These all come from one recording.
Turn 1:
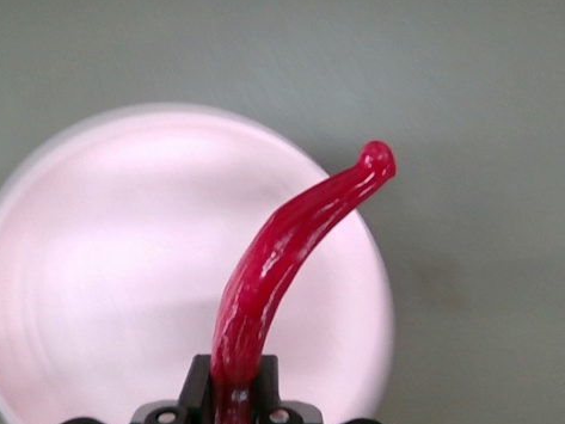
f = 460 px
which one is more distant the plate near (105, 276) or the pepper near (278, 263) the plate
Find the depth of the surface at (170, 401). approximately 5.1 in
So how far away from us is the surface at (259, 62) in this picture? approximately 9.0 in
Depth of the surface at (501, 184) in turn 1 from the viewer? approximately 9.5 in
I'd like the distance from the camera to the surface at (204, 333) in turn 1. approximately 9.4 in
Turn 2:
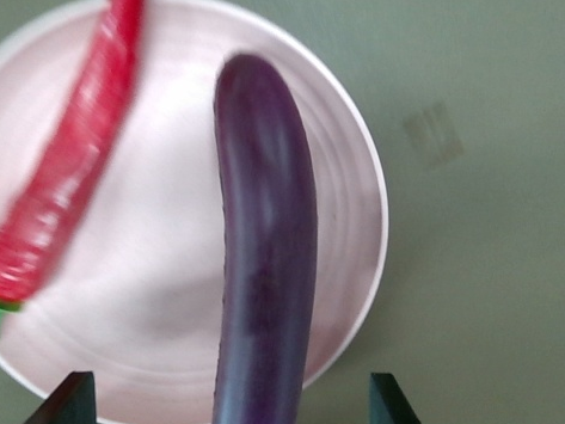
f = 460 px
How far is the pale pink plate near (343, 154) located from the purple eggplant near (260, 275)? approximately 3.0 in
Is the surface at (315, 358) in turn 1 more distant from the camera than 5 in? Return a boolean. true
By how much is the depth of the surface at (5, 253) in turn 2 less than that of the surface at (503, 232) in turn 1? 2.0 in
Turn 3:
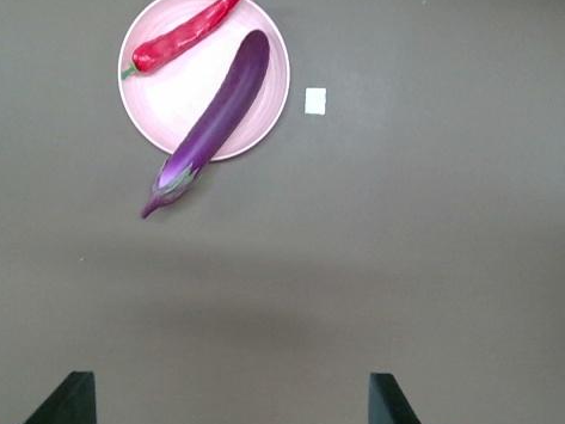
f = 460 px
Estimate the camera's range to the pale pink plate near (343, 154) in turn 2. approximately 8.3 in
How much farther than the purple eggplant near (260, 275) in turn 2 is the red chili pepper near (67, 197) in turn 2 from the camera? approximately 1.4 in
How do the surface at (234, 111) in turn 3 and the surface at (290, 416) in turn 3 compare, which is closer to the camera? the surface at (234, 111) in turn 3
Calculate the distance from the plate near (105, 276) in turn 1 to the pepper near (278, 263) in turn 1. approximately 5.2 in
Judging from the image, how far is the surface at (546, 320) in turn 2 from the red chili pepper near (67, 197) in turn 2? approximately 9.8 in
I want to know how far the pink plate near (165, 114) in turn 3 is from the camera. approximately 21.7 in
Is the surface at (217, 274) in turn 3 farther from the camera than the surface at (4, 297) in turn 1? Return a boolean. true
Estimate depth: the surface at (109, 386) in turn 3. approximately 23.1 in
